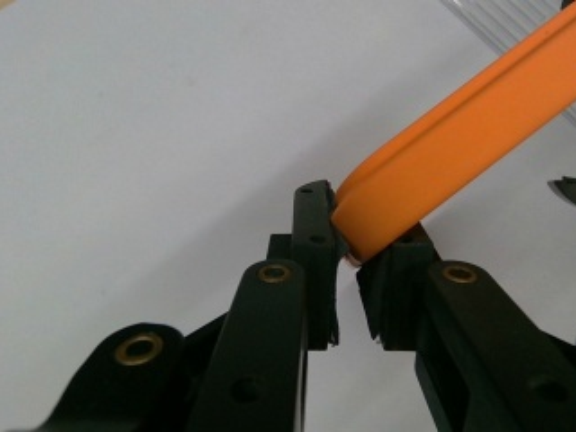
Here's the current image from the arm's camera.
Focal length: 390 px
Given the case at (x=497, y=116) and pixel (x=103, y=294), return the one farther from the camera.
=> pixel (x=103, y=294)
Along the viewing direction, how far away is pixel (x=315, y=207)? Report lengths in centimetres. Digits only.
=> 10.2
How far is pixel (x=207, y=63) from me, looking through this camera? Report lengths in centimetres. Digits only.
=> 28.8
Estimate the camera's range to pixel (x=468, y=328). Report lengths in centimetres. Digits only.
=> 5.9
